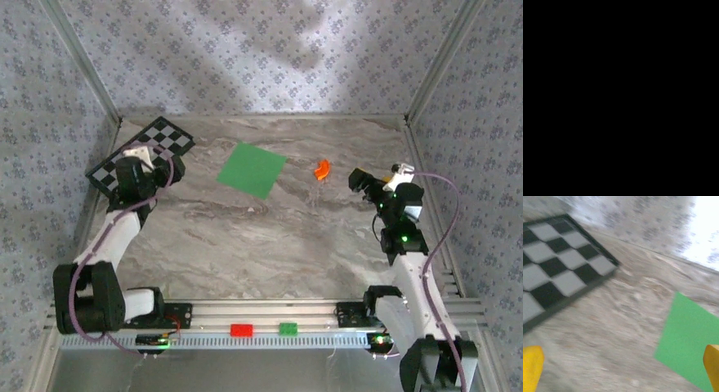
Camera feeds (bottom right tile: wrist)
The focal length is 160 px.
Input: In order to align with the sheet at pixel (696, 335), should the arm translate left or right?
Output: right
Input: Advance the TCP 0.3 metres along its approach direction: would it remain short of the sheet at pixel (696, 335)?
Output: No
